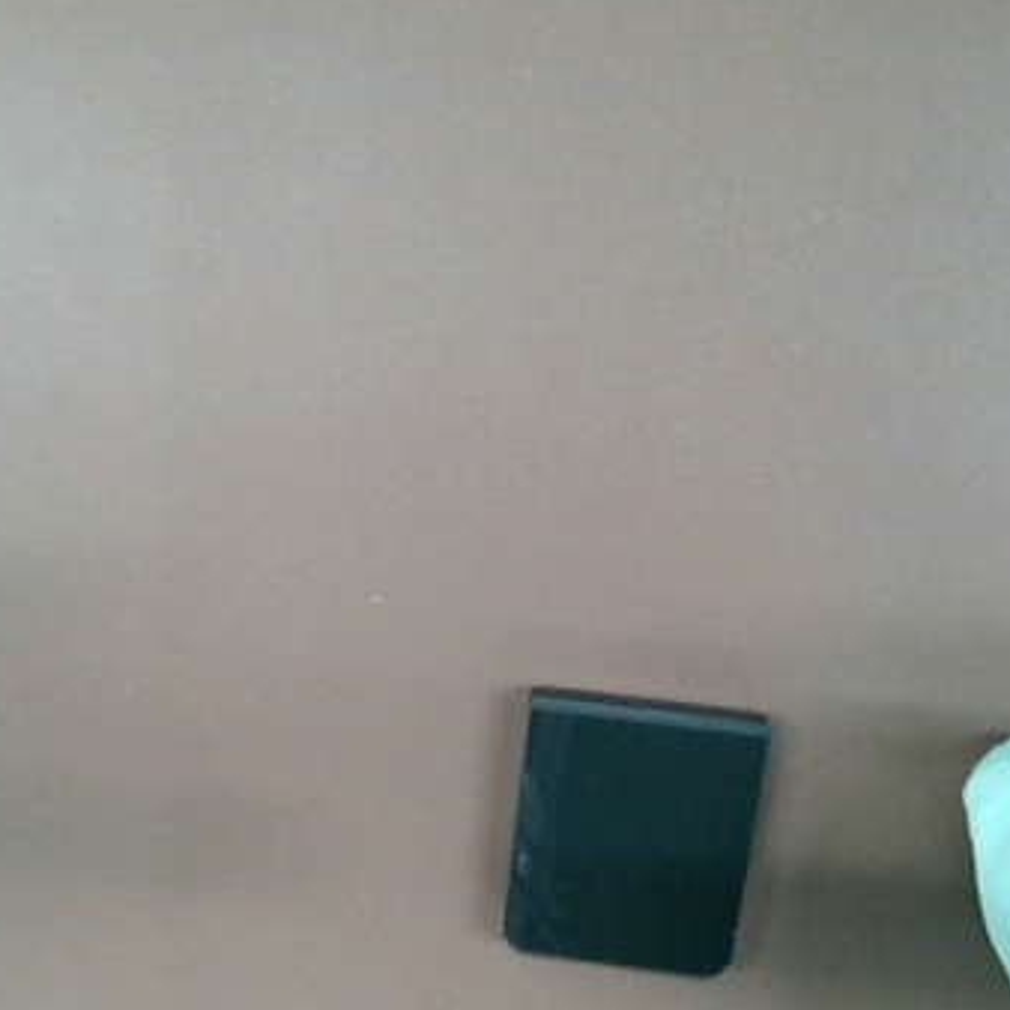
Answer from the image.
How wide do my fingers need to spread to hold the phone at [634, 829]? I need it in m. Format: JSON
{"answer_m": 0.072}
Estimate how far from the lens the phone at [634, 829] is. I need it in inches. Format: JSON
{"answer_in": 13.9}
